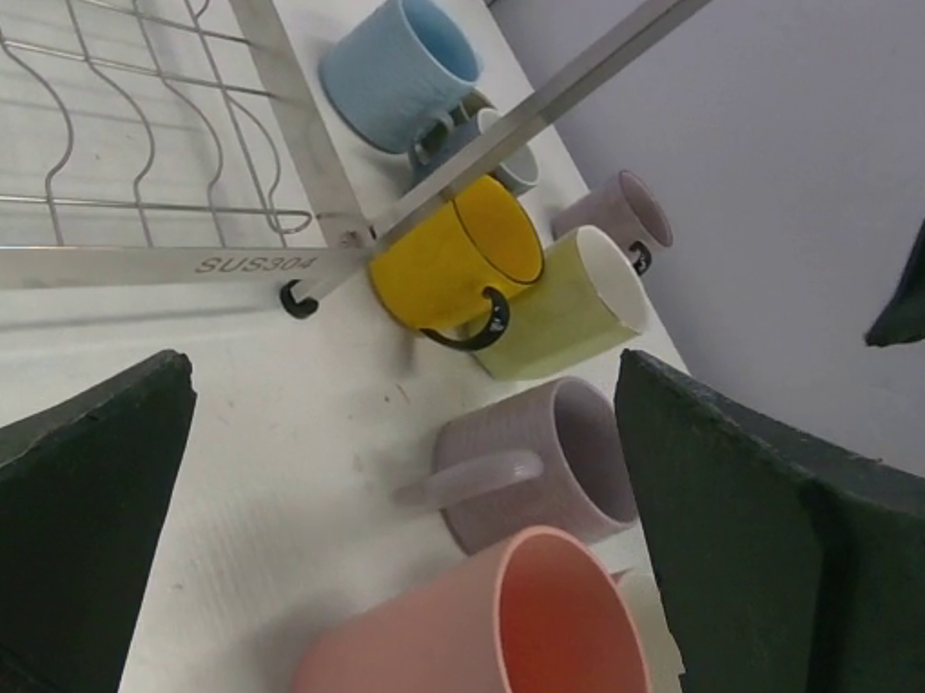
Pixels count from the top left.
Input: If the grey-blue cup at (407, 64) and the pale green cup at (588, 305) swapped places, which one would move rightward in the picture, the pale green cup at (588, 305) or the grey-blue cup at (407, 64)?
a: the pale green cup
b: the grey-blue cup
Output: b
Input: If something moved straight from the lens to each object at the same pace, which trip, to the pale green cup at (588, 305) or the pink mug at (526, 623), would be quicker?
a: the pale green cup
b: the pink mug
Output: b
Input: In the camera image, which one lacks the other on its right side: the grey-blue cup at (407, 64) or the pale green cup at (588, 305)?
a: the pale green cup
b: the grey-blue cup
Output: a
